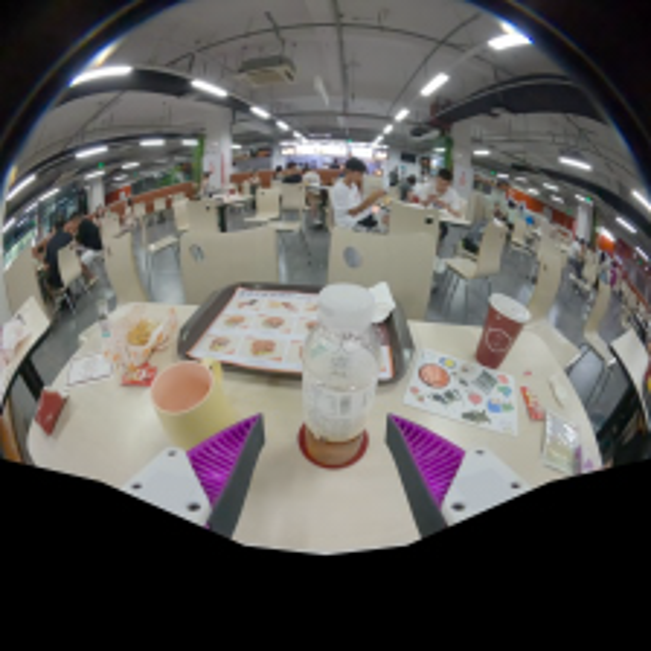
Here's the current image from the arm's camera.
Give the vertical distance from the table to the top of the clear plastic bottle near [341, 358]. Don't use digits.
Twenty-one centimetres
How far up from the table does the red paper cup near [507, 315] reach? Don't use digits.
Twelve centimetres
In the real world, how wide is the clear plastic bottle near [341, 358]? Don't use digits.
Six centimetres
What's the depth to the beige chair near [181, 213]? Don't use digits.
Two hundred eighty-three centimetres
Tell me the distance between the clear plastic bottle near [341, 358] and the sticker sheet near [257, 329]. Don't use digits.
Thirty-three centimetres
